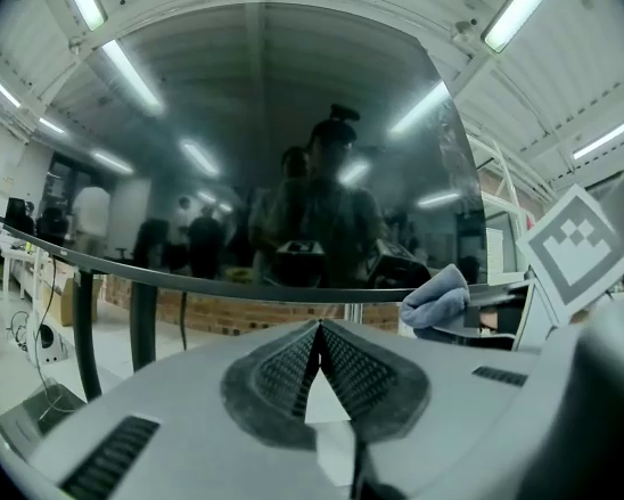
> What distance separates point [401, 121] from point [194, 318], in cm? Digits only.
137.0
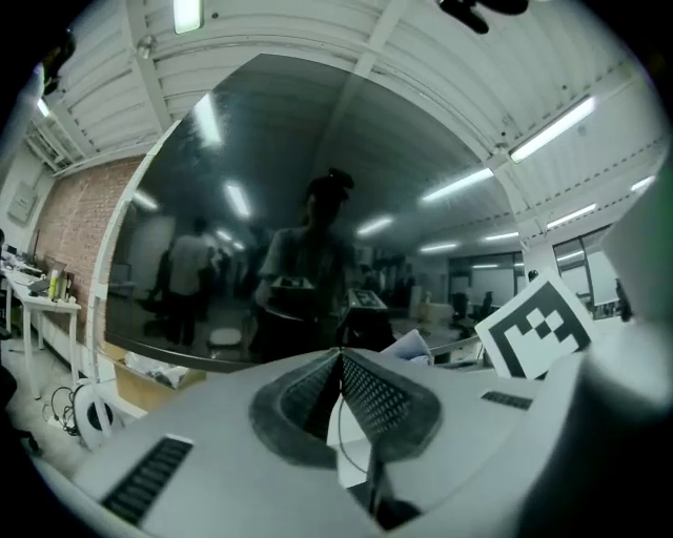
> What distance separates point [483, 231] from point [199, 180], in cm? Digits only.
65.8
